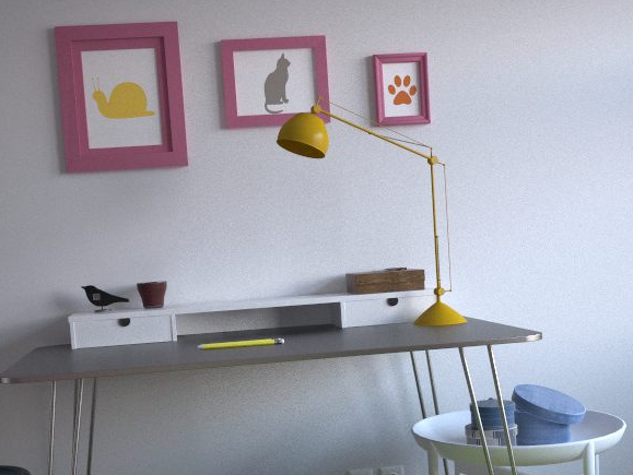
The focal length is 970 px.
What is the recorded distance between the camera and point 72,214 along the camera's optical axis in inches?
118

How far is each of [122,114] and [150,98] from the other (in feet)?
0.32

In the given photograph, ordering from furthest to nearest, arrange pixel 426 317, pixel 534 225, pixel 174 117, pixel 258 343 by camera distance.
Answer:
pixel 534 225
pixel 174 117
pixel 426 317
pixel 258 343

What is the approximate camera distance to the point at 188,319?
9.94 feet

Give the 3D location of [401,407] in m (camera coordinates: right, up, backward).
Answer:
(0.28, -0.56, -3.15)

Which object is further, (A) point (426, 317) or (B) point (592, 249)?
(B) point (592, 249)

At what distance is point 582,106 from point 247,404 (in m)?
1.46

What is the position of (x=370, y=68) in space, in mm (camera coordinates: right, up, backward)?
(168, 533, -3154)

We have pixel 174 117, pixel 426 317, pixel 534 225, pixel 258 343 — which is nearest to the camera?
pixel 258 343

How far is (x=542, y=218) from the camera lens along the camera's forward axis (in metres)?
3.23

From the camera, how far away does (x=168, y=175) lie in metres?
3.05

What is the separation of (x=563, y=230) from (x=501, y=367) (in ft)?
1.62

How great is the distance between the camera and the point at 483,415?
8.58ft

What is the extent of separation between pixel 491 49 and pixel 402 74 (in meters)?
0.30

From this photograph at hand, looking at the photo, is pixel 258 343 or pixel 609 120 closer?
pixel 258 343

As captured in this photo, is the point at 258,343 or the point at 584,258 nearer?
the point at 258,343

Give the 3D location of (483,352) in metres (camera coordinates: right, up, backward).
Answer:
(0.55, -0.38, -3.20)

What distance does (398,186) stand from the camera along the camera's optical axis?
124 inches

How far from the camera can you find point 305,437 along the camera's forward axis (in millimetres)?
3101

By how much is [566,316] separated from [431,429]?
26.4 inches

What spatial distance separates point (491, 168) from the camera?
3.21 meters

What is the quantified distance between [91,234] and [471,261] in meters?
1.23

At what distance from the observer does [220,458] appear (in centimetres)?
306
